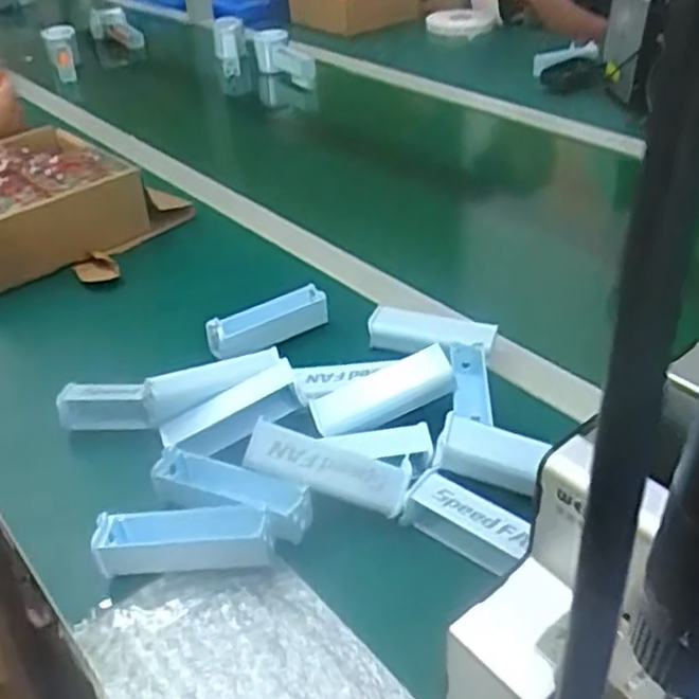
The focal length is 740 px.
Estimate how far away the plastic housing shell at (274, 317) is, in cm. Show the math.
Edges: (208, 345), (327, 302)
True size ≈ 10.4 cm
Apparent size = √((327 − 208)² + (345 − 302)²) = 127 px
Depth = focal length × true size / apparent size = 740 × 10.4 / 127 = 60.6 cm
